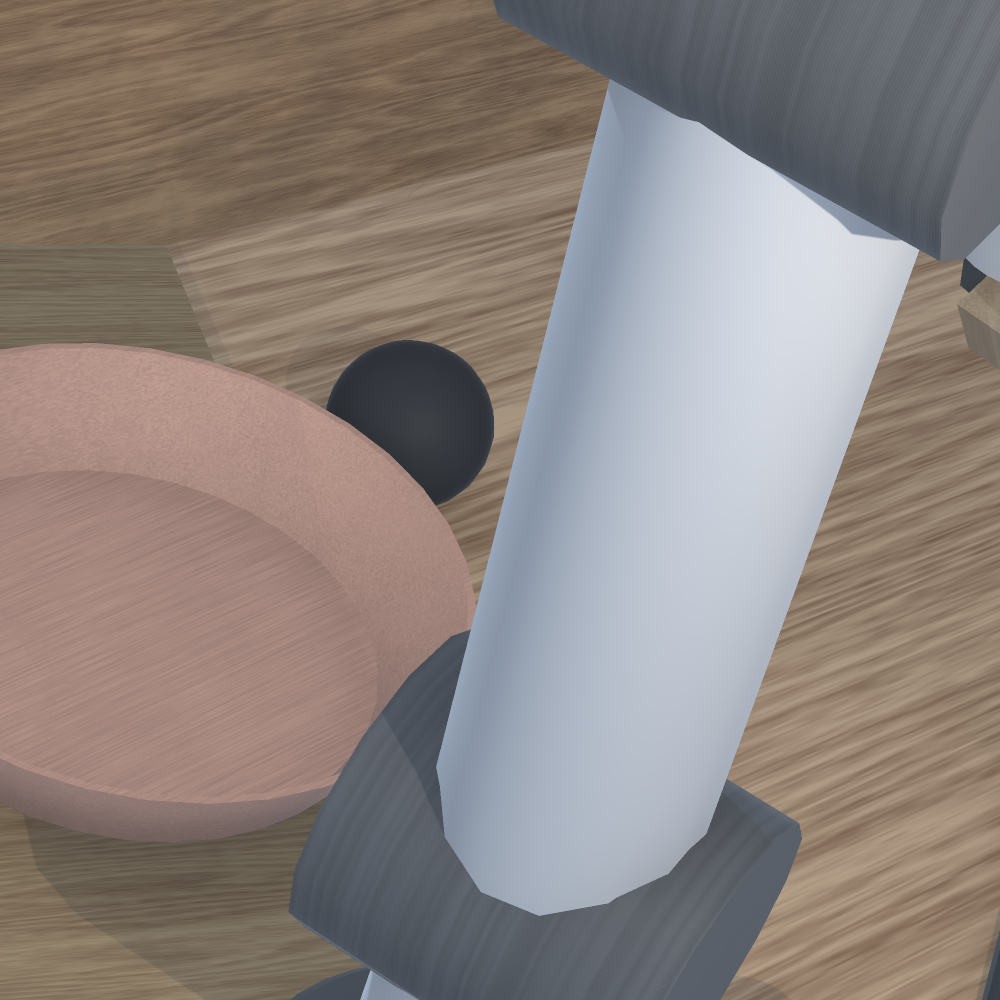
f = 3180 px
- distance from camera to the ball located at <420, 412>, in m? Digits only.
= 1.214
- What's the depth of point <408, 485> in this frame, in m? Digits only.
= 1.198
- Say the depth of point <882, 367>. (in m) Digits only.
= 1.421
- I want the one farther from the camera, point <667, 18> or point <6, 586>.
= point <6, 586>
